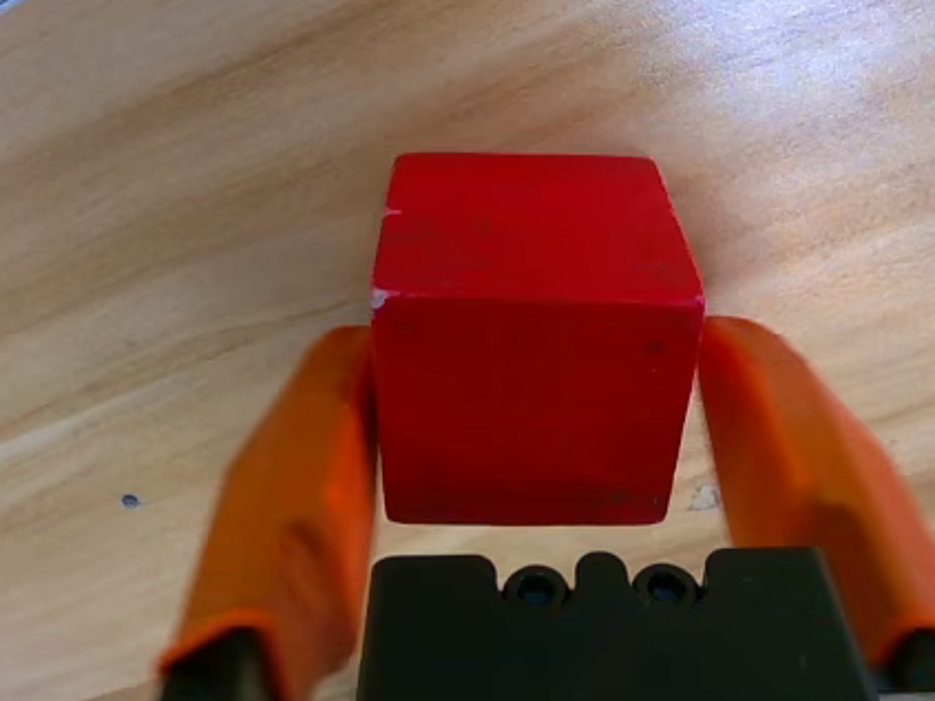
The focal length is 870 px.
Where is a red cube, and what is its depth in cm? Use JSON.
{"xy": [538, 286], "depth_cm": 10.2}
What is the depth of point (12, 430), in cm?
16.8
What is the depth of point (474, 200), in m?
0.118
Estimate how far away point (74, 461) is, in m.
0.173
